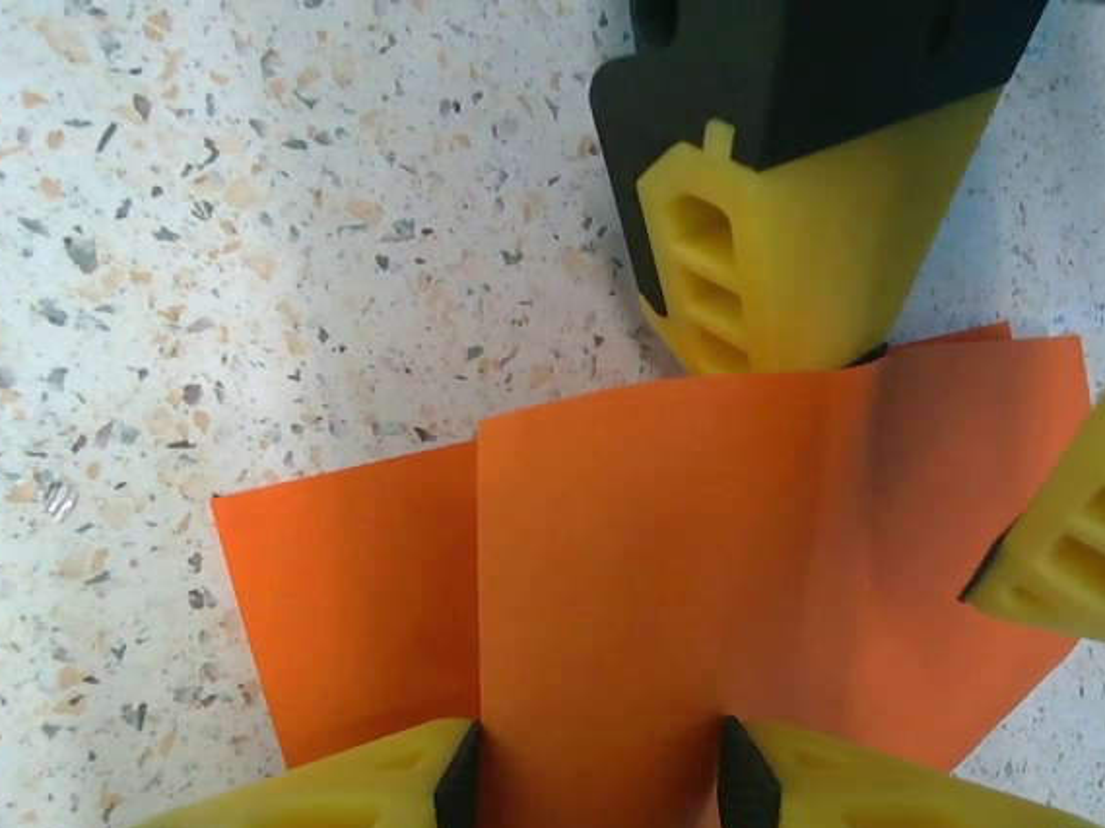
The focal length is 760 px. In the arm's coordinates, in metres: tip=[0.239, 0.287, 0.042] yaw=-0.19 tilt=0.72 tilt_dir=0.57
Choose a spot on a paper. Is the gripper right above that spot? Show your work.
Paper: at (744, 545)
Going straight down, the gripper lands at: (590, 747)
Error right in the picture ≈ 0.025 m
Error up in the picture ≈ 0.025 m
Picture right, in the arm's axes = (cos(yaw), sin(yaw)) = (cos(-0.19), sin(-0.19)) = (0.982, -0.189)
Picture up, in the arm's axes = (-sin(yaw), cos(yaw)) = (0.189, 0.982)
Move = error right × picture right + error up × picture up = 0.025 × (0.982, -0.189) + 0.025 × (0.189, 0.982) = (0.029, 0.020) m
New position = tip + move = (0.239, 0.287) + (0.029, 0.020) = (0.268, 0.307) m
Distance to move = √(0.029² + 0.020²) = 0.035 m
Lined up (within 0.02 m)? 0.035 ≥ 0.02, so no
